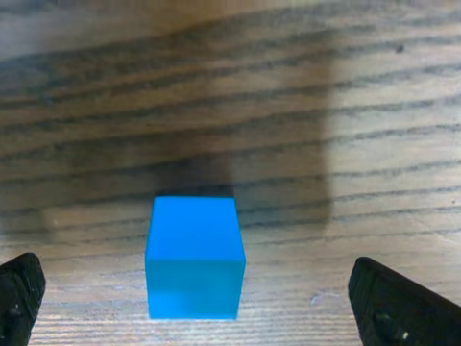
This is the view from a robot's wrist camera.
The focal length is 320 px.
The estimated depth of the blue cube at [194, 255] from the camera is 8.0 centimeters.
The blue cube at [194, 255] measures 2.5 centimeters across.
